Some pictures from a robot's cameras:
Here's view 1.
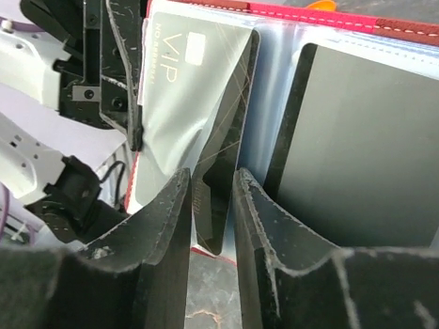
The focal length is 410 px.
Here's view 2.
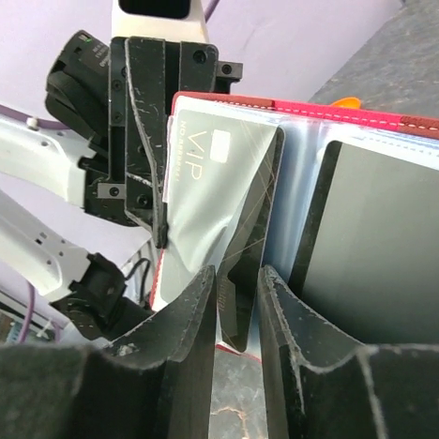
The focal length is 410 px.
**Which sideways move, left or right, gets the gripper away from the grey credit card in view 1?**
Left

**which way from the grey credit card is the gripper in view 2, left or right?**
Left

